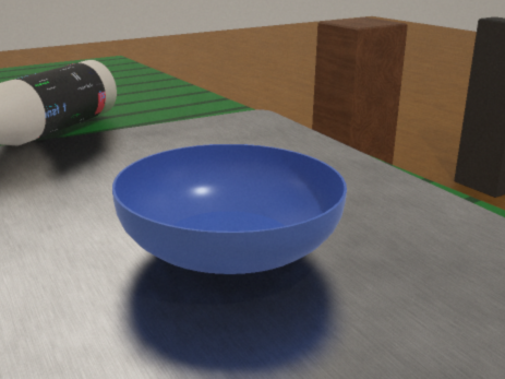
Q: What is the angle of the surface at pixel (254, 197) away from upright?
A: around 54°
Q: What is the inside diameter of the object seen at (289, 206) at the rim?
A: around 11.1 cm
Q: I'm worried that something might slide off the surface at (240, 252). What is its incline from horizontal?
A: around 78°
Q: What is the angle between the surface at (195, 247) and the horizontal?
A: around 82°
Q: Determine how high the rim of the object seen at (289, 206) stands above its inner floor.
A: around 3.2 cm
